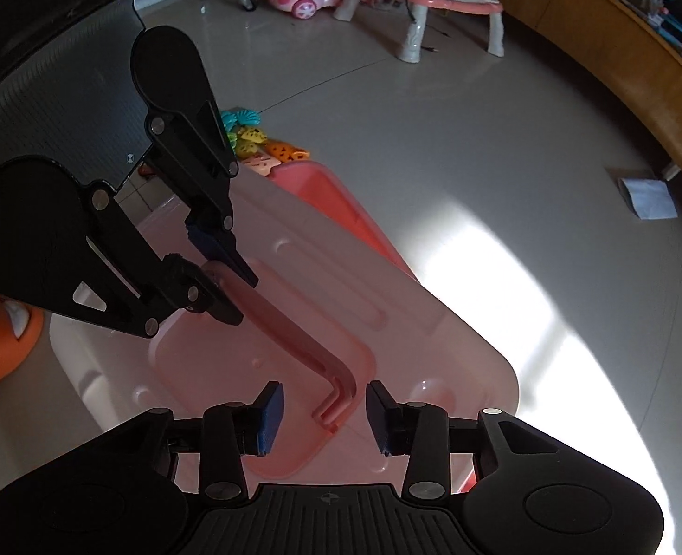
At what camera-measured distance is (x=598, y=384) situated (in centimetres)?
38.6

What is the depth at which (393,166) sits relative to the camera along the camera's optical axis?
0.48 metres

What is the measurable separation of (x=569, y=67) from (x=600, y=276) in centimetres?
79.0

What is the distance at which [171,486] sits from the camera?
0.05 metres

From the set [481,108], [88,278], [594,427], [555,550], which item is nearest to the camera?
[555,550]

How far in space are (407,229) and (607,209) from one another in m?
0.45

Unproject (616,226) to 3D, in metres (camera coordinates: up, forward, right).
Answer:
(0.112, 0.510, 0.534)

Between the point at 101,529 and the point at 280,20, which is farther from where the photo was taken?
the point at 280,20

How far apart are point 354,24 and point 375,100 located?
12.25 inches

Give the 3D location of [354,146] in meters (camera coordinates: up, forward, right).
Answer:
(0.190, 0.481, 0.021)

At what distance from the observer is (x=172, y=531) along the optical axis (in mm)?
39

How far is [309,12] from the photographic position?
0.62 m

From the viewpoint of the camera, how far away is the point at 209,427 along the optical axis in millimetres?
75

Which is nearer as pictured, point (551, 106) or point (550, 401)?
point (550, 401)

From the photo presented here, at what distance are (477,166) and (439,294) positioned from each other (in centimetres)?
23.8

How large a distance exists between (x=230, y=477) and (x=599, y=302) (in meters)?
0.58

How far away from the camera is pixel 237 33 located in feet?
1.97

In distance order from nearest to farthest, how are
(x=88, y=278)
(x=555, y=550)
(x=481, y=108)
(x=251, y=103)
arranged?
(x=555, y=550) < (x=88, y=278) < (x=251, y=103) < (x=481, y=108)

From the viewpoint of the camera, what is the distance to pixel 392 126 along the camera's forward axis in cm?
51.0

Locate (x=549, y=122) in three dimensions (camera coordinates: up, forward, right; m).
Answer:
(0.340, 0.594, 0.447)

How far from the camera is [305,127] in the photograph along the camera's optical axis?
19.24 inches

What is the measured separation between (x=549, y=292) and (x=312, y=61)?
56.4 centimetres

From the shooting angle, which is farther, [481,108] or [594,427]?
[481,108]
